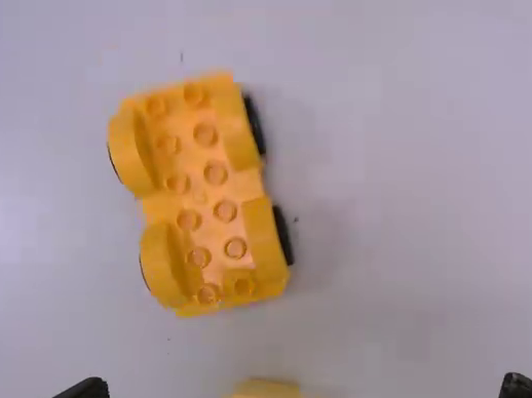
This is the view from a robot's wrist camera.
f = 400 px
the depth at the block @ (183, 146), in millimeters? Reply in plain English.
From the viewpoint of this photo, the block @ (183, 146) is 160 mm away.
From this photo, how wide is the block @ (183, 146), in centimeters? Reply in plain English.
In reality, the block @ (183, 146) is 5.0 cm wide.
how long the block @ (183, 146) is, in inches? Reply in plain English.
The longest visible dimension of the block @ (183, 146) is 3.6 in.
